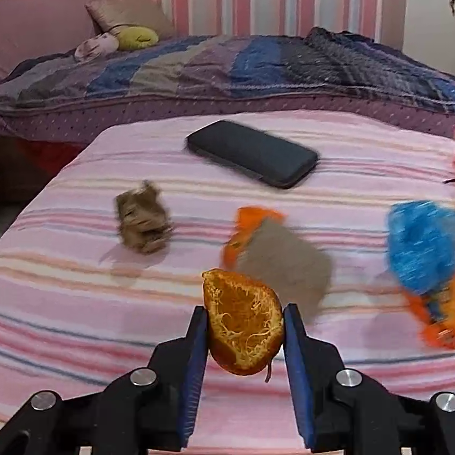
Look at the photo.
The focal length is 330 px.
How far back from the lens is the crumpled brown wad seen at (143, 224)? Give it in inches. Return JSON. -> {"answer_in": 9.0}
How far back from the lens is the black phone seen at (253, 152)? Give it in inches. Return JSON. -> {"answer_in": 14.5}
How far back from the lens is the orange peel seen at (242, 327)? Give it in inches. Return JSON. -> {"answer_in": 4.4}
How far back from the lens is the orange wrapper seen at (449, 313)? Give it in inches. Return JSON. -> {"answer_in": 7.5}
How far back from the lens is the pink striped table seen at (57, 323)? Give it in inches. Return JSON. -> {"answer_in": 7.6}
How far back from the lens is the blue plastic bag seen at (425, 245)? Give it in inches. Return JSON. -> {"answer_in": 7.3}
